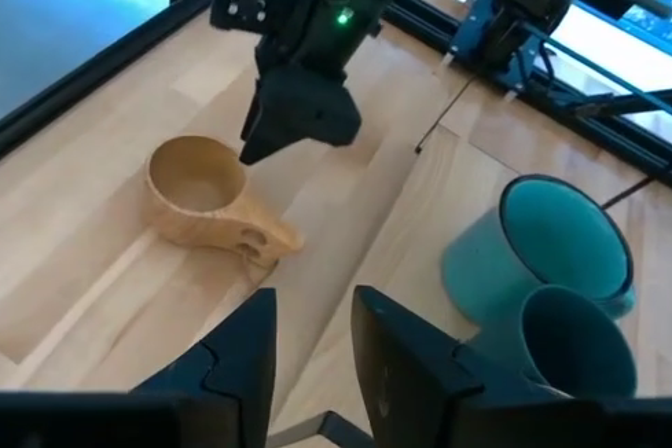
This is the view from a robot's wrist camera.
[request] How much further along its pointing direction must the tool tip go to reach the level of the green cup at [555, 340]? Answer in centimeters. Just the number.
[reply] 16.9
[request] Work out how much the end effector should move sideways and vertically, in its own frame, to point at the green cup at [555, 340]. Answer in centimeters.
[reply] 18.6 to the right, 12.1 down
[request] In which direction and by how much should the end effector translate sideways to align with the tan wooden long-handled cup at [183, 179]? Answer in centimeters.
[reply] 9.8 to the left
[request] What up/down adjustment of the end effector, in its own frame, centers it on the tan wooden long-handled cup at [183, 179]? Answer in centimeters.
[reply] 4.1 down
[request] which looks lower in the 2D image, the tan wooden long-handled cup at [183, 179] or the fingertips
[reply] the fingertips
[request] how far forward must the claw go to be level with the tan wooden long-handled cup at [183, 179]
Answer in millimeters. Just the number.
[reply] 318
